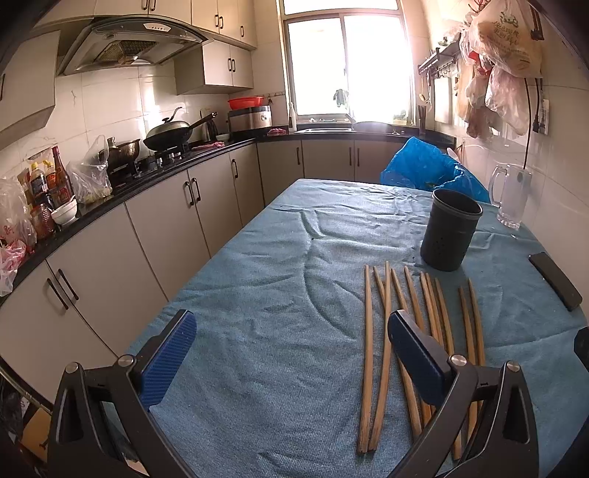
Q: How far away from the viewer does the point at (272, 262) sit in inches? A rough figure will do. Number only.
A: 13
Q: Could you work out the distance between the point at (297, 153) and the point at (359, 238) in inches? A rough figure will do. Number only.
A: 52
Q: Is the distance from the camera to the point at (297, 153) smaller than the distance from the camera to the point at (222, 206)?
A: No.
